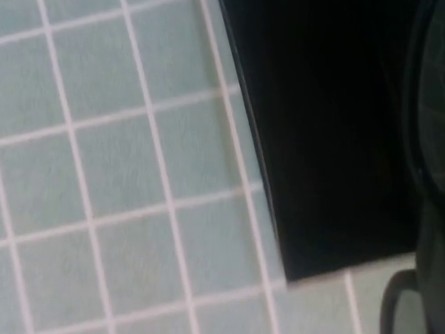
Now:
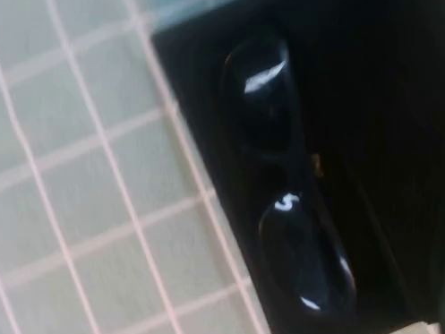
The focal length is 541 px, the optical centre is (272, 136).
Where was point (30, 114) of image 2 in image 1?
out of view
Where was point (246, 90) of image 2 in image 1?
moved
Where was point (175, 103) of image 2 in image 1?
out of view
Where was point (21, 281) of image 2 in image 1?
[15, 146]
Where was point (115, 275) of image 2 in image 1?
[117, 156]
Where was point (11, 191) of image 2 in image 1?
[17, 48]
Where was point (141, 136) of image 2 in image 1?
[167, 17]
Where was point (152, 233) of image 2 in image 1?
[164, 120]
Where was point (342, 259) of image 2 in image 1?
moved
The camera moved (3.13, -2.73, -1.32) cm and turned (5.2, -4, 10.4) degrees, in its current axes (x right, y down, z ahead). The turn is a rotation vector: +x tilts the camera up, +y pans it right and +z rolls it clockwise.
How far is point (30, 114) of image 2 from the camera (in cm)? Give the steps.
In image 1: out of view, so can't triangulate
Depth ≈ 31.4 cm
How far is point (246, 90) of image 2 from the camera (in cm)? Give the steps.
In image 1: it moved, so can't triangulate
Depth ≈ 27.0 cm
